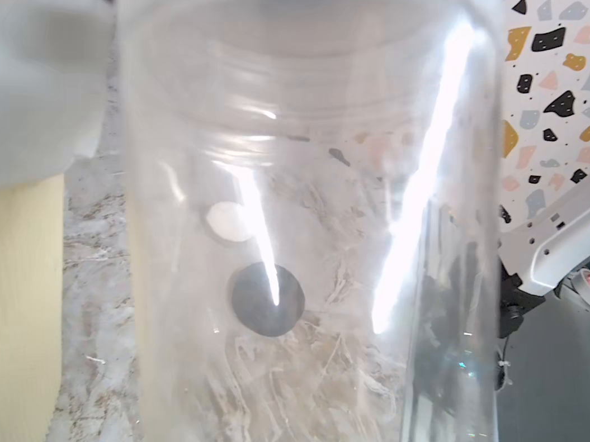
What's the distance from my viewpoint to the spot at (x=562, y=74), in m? 0.559 m
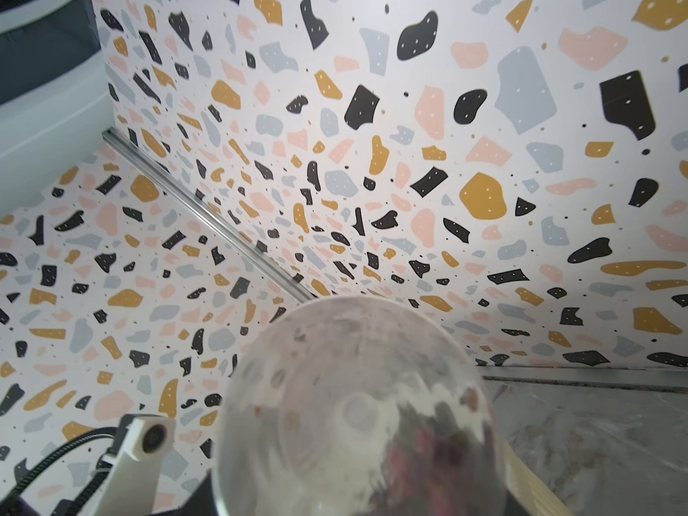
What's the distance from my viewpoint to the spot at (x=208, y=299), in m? 0.739 m
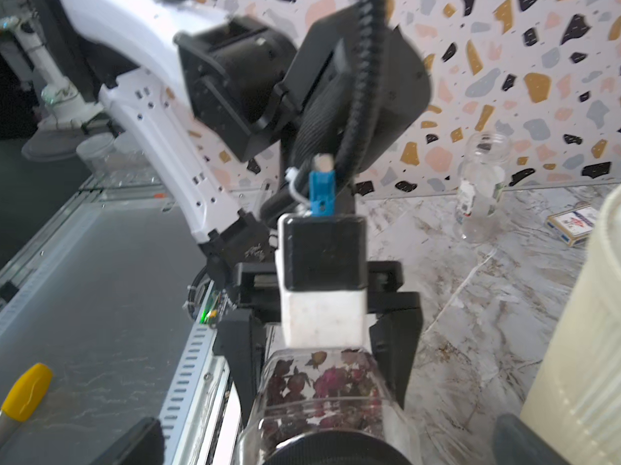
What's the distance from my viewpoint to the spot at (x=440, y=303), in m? 0.492 m
